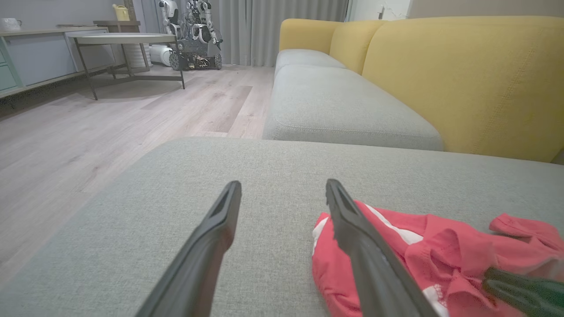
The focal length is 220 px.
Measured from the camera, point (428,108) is 2.6 feet away.
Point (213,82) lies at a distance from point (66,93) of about 4.3 feet.
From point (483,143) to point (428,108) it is 0.8 feet.
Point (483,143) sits 2.0 feet from the camera.
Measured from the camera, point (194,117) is 4.9 feet away.
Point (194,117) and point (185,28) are 7.5 feet apart.
